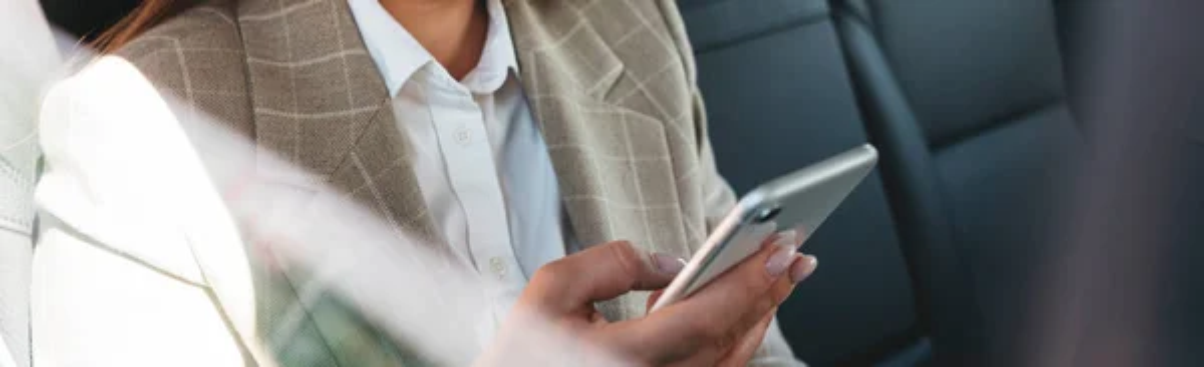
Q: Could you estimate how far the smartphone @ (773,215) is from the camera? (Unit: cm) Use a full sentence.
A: From the viewpoint of this photo, the smartphone @ (773,215) is 99cm away.
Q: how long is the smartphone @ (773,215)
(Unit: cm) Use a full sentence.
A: At full length, the smartphone @ (773,215) measures close to 13cm.
